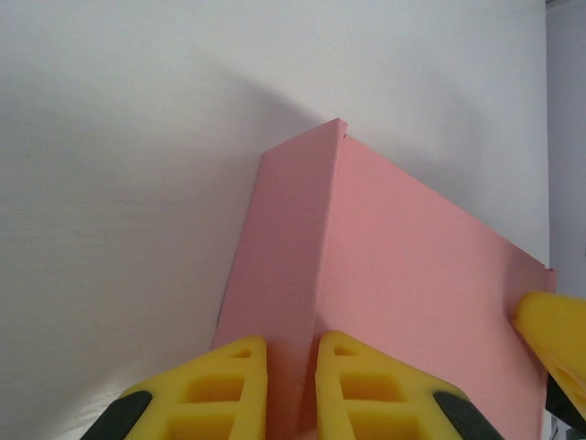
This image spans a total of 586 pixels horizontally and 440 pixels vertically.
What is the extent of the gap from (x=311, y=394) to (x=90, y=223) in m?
0.068

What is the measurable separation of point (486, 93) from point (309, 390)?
358mm

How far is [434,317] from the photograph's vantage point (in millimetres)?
123

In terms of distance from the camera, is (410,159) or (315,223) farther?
(410,159)

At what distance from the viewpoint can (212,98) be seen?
0.378 feet

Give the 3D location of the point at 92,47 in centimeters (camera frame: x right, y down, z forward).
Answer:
(-4.9, -4.3, 8.9)

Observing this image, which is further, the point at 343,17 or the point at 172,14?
the point at 343,17

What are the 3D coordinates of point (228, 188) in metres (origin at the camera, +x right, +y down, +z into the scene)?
(-0.020, -0.011, 0.120)

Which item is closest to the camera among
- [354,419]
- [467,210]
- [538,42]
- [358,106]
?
[354,419]

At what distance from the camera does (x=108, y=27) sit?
0.302 feet

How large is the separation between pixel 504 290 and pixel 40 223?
0.175 meters

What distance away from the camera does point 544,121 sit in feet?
1.859

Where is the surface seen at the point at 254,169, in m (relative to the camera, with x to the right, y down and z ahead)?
(-0.013, -0.018, 0.128)

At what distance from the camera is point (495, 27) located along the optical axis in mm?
370

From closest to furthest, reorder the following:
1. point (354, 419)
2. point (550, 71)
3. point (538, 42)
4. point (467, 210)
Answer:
point (354, 419)
point (467, 210)
point (538, 42)
point (550, 71)

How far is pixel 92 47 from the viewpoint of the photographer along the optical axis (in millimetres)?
89

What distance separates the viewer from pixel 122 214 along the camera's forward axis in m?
0.094

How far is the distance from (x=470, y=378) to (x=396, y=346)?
5.0cm

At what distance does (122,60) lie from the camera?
9.5 cm

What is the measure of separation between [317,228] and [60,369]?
0.232ft

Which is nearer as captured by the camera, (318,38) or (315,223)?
(315,223)

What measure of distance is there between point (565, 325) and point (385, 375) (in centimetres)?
10.7

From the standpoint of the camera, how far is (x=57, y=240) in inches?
3.29
